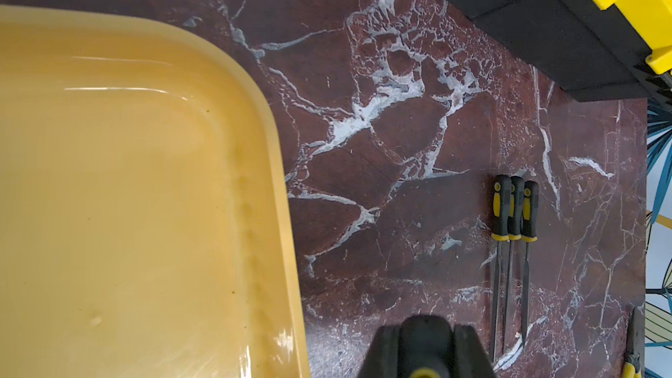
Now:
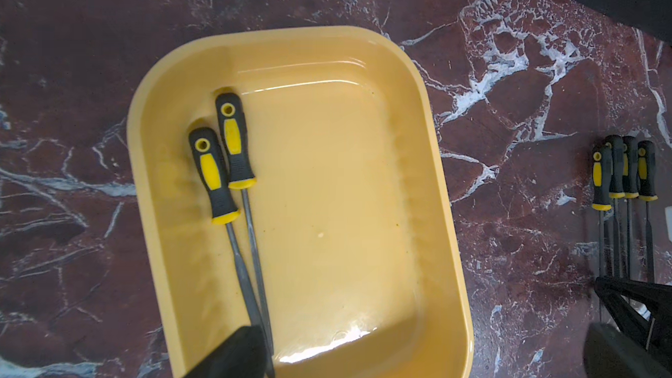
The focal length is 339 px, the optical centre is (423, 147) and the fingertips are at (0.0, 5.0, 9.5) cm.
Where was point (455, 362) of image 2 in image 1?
out of view
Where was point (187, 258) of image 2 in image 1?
out of view
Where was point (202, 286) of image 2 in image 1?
out of view
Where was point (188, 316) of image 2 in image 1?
out of view
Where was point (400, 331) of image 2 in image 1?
out of view
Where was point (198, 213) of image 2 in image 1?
out of view
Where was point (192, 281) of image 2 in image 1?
out of view
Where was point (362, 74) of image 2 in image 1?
[190, 86]
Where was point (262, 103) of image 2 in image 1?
out of view
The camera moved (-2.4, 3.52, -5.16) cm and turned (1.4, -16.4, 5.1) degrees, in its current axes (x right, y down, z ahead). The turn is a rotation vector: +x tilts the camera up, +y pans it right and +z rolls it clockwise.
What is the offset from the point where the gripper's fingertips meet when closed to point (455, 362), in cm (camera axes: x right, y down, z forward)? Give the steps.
Match in image 1: out of view, so can't triangulate
Estimated depth ≈ 23.0 cm
Right of the camera ≈ 2.1 cm
Down from the camera ≈ 13.6 cm
Offset = (right, down, depth) - fingertips = (2.1, 13.6, 23.0) - (0.0, 5.0, 9.5) = (2.1, 8.6, 13.5) cm
Is that point where the fingertips would close? no
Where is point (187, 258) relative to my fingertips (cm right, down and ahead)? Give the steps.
Match in image 1: out of view, so can't triangulate
Estimated depth ≈ 20.2 cm
Right of the camera ≈ -14.1 cm
Down from the camera ≈ 6.2 cm
Offset = (right, down, depth) - fingertips = (-14.1, 6.2, 20.2) - (0.0, 5.0, 9.5) = (-14.1, 1.2, 10.7) cm
Is that point where the fingertips would close? no
